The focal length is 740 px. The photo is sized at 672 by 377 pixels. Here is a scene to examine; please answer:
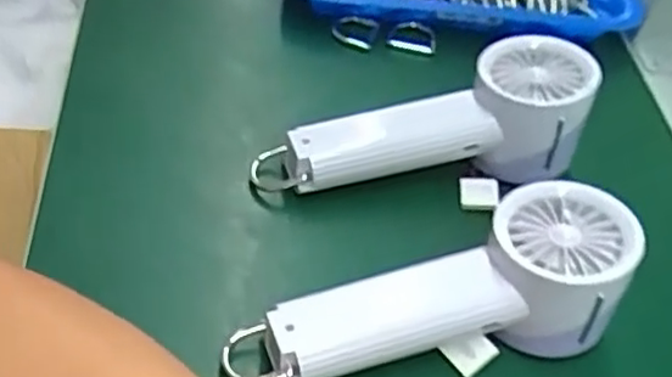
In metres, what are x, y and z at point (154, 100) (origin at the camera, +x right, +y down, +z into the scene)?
(-0.114, -0.055, 0.456)

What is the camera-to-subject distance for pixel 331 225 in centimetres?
43.2

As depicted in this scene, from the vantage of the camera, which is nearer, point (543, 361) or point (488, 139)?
point (543, 361)

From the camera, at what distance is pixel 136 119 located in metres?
0.45

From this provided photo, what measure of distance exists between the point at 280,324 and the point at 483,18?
0.30 m

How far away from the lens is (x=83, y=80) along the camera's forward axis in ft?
1.49

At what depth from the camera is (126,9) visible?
692mm

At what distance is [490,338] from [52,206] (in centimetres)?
26.8

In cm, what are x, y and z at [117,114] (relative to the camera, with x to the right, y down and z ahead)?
(-13.8, -4.6, 45.6)

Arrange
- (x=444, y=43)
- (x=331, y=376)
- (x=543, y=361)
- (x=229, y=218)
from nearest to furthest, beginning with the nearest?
(x=331, y=376), (x=543, y=361), (x=229, y=218), (x=444, y=43)

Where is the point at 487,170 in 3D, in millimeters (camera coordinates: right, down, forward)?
(86, -9, 458)

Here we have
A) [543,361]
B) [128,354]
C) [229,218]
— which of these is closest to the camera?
[128,354]

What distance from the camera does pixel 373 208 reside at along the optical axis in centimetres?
44.0

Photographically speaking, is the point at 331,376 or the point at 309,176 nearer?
the point at 331,376

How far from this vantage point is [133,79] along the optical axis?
0.45 metres

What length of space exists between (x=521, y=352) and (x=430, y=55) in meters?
0.24

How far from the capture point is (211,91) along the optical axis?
1.590ft

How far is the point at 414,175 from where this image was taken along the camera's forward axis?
44.2 cm

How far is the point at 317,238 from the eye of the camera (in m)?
0.43

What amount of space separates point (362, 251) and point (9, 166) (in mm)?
230

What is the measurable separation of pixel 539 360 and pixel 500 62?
17.0cm

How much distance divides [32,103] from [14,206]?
18.4cm

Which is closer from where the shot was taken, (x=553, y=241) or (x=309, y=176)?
(x=553, y=241)
